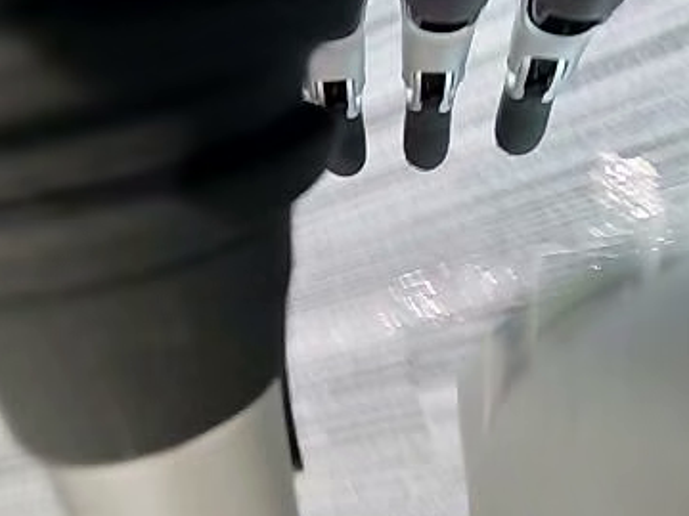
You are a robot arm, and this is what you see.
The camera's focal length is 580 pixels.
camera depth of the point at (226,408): 2.7 in
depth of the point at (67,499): 2.7 in
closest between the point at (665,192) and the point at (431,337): The point at (665,192)
